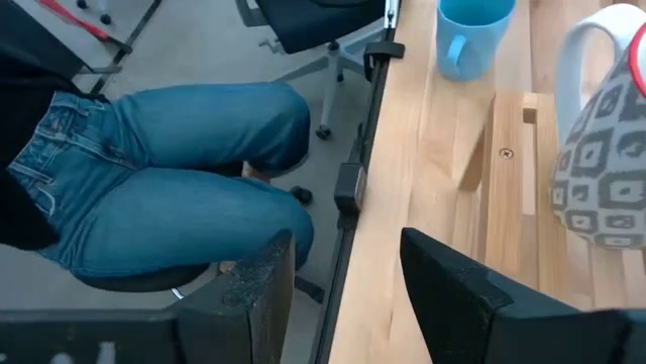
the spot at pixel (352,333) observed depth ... 0.36 m
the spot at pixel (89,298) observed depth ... 1.34 m
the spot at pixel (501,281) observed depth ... 0.07 m
